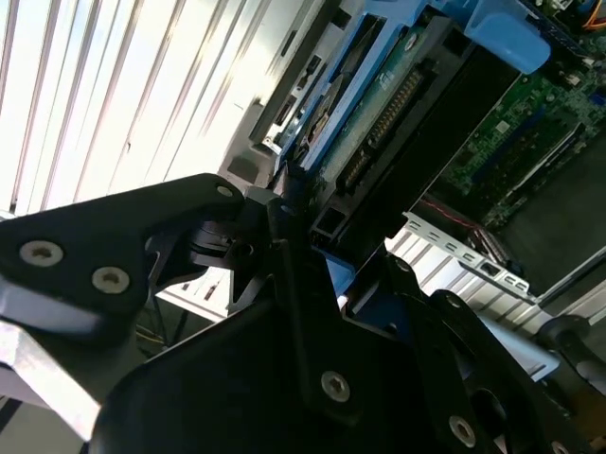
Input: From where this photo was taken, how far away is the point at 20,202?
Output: 549 millimetres
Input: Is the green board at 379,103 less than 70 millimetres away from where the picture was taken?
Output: no
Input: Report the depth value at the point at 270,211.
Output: 121 millimetres
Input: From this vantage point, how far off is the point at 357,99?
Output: 135 millimetres
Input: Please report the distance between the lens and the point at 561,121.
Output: 392 millimetres
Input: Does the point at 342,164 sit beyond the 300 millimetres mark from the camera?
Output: no
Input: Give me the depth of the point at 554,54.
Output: 396 millimetres
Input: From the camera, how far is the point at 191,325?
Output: 1651 millimetres
